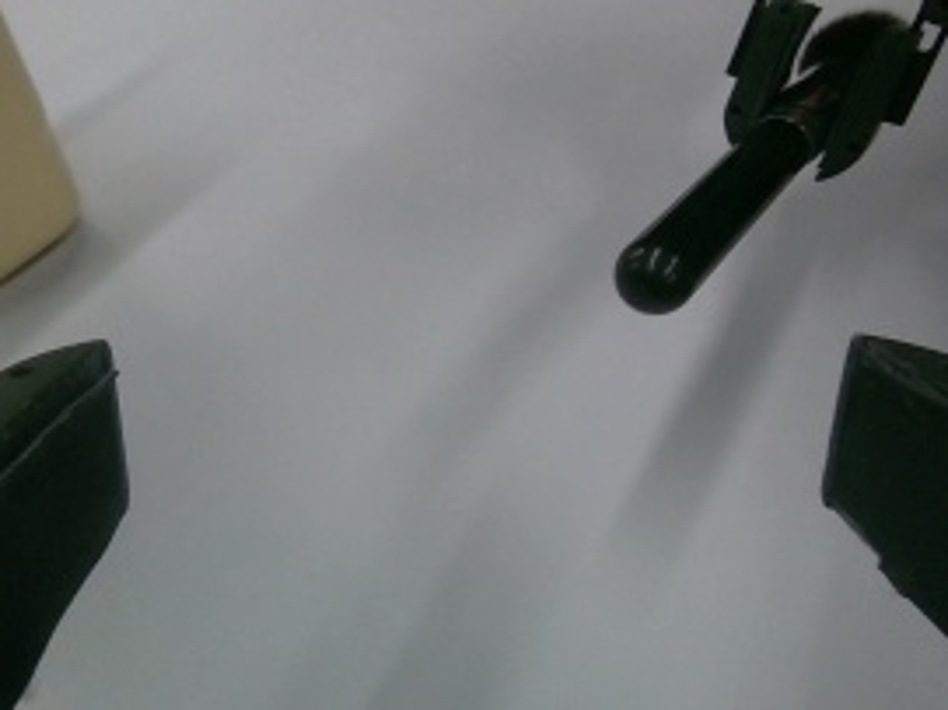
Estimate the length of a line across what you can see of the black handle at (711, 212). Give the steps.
Actual span ≈ 1.4 cm
Endpoints: (691, 192), (735, 237)
Span in pixels = √((735 − 691)² + (237 − 192)²) = 63 px
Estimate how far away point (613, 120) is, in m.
0.306
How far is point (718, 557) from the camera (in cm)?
18.4
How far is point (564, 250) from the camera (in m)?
0.257
